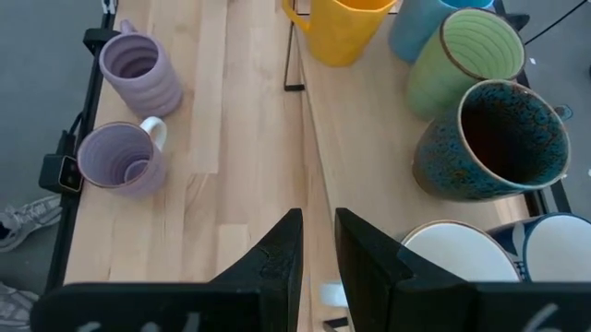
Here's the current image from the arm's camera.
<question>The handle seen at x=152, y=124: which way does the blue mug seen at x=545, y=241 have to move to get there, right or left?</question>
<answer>Left</answer>
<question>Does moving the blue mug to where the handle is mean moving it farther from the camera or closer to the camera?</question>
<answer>Farther</answer>
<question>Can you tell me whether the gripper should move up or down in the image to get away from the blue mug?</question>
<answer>Up</answer>
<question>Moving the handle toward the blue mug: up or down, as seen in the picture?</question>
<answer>Down</answer>
